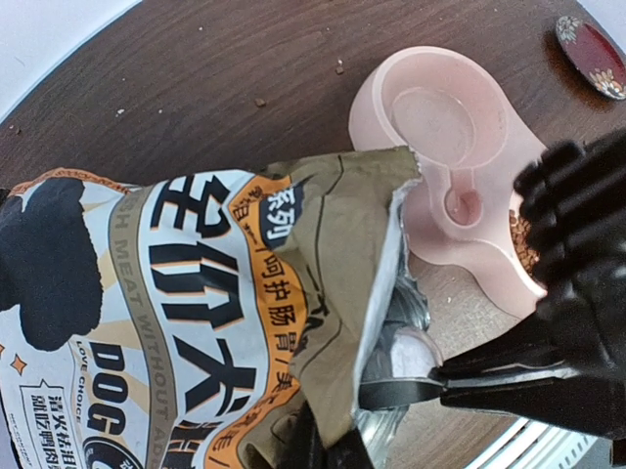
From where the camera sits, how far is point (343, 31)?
1.065ft

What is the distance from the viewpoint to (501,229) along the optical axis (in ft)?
0.792

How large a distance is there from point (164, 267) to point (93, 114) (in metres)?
0.308

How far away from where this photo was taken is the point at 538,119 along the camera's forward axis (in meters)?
0.315

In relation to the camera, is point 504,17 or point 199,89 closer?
point 199,89

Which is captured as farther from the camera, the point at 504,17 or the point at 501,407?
the point at 504,17

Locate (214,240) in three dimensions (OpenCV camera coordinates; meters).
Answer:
(-0.048, -0.002, 0.142)

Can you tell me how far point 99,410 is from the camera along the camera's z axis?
14.9cm

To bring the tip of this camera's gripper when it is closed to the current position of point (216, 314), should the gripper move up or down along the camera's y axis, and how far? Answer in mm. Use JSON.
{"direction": "up", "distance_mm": 22}

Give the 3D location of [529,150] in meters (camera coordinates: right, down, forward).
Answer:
(0.191, -0.086, 0.253)

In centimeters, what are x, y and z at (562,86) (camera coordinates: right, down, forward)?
(32.4, -21.3, 32.6)

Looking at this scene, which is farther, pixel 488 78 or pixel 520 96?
pixel 520 96

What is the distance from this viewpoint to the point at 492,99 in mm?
267

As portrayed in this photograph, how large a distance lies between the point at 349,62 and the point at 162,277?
296mm

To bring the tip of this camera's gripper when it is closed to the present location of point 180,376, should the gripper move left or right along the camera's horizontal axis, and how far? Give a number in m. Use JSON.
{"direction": "left", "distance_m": 0.071}

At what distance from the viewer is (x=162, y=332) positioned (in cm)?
14.5

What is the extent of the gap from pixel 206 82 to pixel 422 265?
28.9 centimetres

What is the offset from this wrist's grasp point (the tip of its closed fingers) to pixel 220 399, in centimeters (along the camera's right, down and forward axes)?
(-4.9, 2.0, 4.7)

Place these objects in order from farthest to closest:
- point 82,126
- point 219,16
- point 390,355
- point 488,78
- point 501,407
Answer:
point 219,16
point 82,126
point 488,78
point 390,355
point 501,407

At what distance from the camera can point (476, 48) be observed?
1.074 ft

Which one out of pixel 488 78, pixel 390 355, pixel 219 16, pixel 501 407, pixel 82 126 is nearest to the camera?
pixel 501 407

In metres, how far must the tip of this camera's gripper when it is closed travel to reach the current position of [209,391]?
0.075

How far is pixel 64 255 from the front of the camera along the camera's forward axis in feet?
0.489

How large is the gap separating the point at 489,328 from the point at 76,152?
0.481 meters

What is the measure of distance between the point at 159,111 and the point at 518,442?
52.2cm

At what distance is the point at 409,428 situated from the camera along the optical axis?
10.46 inches

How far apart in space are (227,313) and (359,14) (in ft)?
1.223
